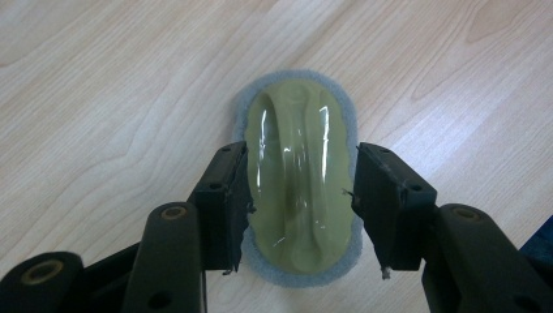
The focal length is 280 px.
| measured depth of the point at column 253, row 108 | 17.0 cm |
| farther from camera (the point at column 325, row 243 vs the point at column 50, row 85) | The point at column 50, row 85 |
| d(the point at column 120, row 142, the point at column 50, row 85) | 6.8 cm |
